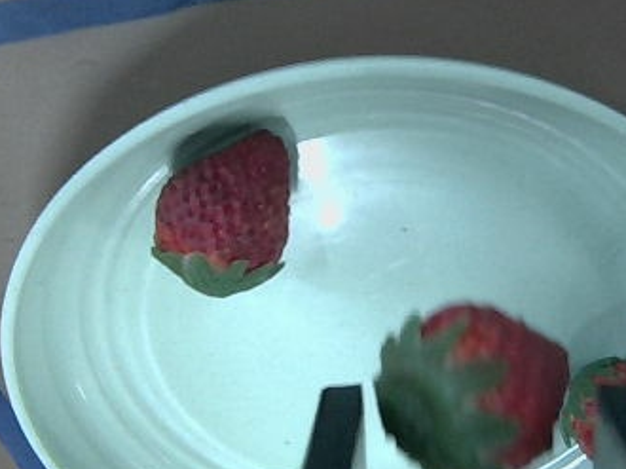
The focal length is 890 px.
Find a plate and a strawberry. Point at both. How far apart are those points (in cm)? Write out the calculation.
Plate: at (456, 181), depth ~ 21.7 cm
Strawberry: at (469, 386), depth ~ 14.4 cm
Offset in the image plane ~ 3.6 cm
Depth offset = 21.7 - 14.4 = 7.3 cm
Distance = sqrt(offset in the image plane**2 + depth offset**2) = sqrt(3.6**2 + 7.3**2) = 8.1 cm
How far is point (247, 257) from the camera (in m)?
0.199
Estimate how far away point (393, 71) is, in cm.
17.9
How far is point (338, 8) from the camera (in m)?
0.196
